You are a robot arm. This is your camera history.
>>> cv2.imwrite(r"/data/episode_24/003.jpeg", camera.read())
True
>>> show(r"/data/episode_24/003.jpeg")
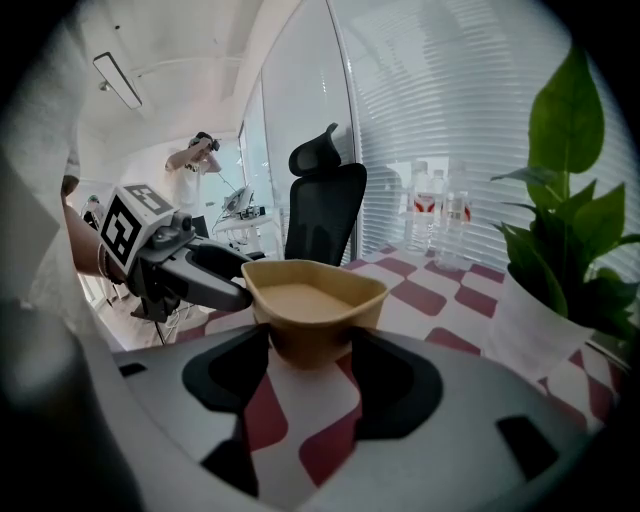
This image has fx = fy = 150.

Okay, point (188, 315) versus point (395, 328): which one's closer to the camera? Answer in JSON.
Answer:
{"estimate": "point (395, 328)"}
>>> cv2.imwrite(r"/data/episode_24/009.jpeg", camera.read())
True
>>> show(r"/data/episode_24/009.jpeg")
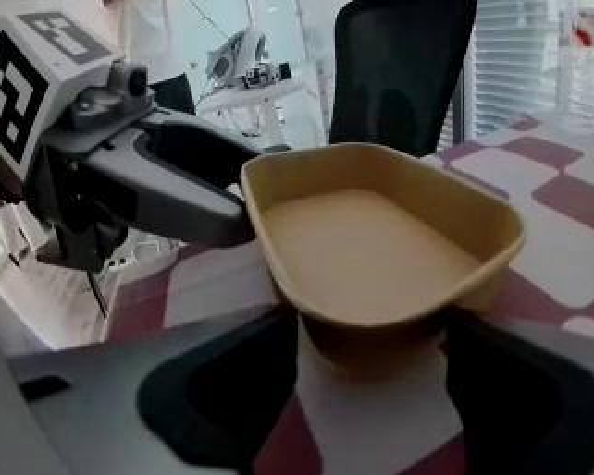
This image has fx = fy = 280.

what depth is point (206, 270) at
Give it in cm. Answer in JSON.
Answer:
{"estimate_cm": 21.7}
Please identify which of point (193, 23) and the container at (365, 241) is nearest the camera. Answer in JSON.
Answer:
{"estimate": "container at (365, 241)"}
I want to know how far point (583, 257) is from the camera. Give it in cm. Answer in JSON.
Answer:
{"estimate_cm": 10.9}
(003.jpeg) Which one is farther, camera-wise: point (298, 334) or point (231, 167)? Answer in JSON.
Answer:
{"estimate": "point (231, 167)"}
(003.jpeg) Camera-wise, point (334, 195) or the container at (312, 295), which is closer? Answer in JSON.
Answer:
{"estimate": "container at (312, 295)"}
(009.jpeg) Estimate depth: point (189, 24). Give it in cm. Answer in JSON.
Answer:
{"estimate_cm": 242.6}
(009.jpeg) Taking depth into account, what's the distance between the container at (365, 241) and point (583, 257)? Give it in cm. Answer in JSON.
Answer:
{"estimate_cm": 13.1}
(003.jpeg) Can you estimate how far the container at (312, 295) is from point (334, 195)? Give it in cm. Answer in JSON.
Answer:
{"estimate_cm": 44.7}
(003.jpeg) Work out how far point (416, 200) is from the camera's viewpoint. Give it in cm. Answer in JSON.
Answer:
{"estimate_cm": 29.3}
